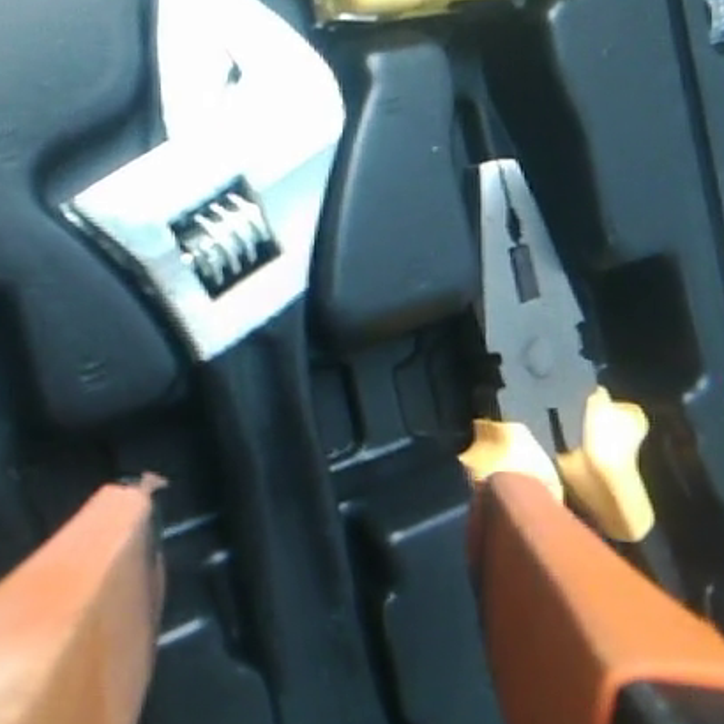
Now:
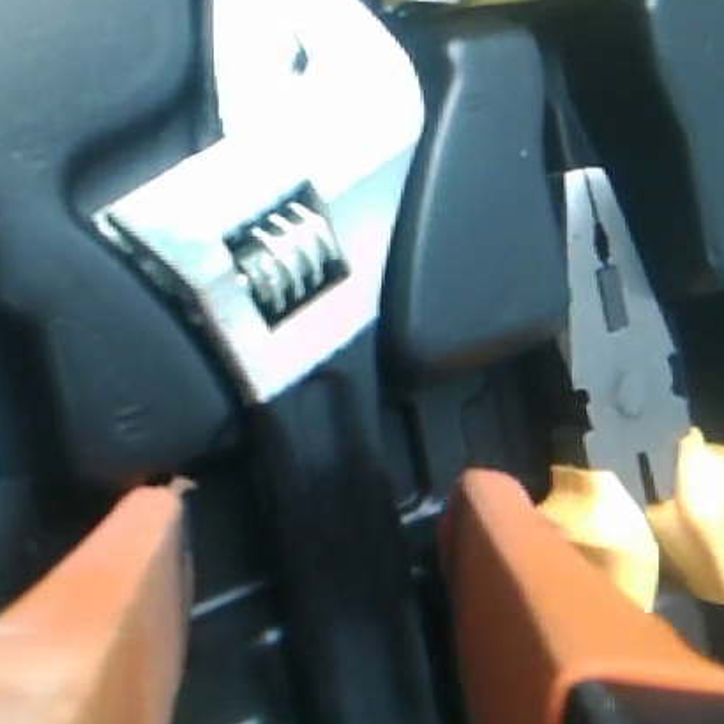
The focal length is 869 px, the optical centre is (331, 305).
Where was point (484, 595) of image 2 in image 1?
on the gripper
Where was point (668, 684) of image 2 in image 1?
on the gripper
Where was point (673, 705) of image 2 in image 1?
on the gripper
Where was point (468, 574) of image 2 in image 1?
on the gripper
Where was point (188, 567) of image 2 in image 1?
on the gripper
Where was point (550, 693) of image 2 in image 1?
on the gripper
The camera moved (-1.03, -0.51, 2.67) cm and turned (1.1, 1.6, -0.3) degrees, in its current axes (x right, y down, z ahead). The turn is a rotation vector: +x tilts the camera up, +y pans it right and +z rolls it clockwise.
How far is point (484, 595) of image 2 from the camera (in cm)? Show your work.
Same point in image 1: it moves with the camera, so can't triangulate
Depth by eye ≈ 9.6 cm
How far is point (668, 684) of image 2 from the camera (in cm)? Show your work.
Same point in image 1: it moves with the camera, so can't triangulate
Depth by eye ≈ 7.2 cm
